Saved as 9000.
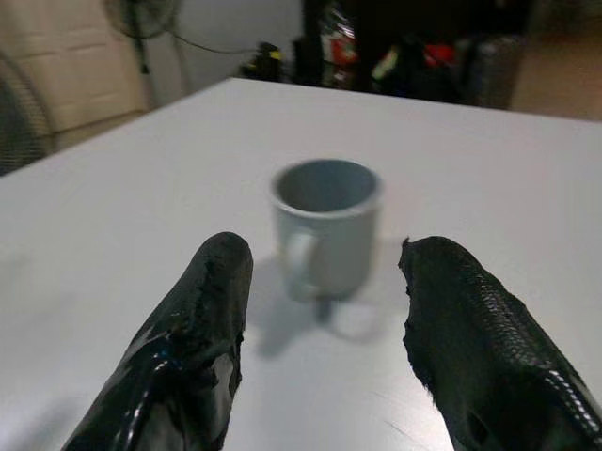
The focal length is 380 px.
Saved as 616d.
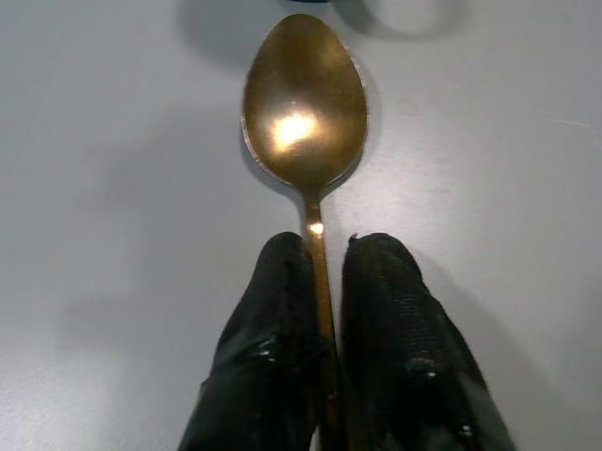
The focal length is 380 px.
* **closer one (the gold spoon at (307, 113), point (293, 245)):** point (293, 245)
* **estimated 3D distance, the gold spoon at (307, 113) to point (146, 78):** 6.2 centimeters
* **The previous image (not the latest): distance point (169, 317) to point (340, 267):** 18.1 centimeters
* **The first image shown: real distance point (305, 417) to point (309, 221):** 9.9 centimeters
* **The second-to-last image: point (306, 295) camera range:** 24.6 centimeters
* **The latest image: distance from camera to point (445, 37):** 13.0 centimeters
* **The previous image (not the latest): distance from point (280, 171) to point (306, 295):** 8.1 centimeters
